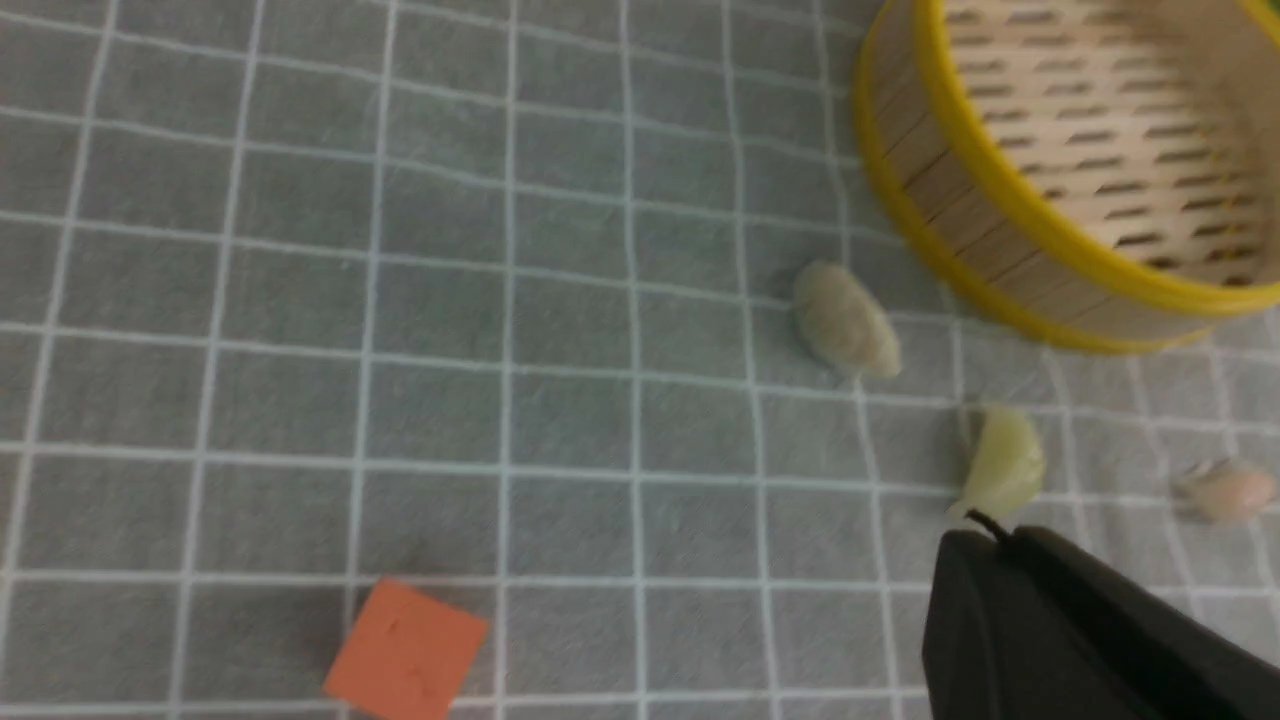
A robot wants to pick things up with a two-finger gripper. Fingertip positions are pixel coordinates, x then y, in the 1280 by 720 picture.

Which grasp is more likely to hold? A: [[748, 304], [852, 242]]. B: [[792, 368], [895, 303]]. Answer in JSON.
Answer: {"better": "B", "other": "slips"}

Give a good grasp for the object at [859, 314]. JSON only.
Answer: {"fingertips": [[784, 370], [901, 300]]}

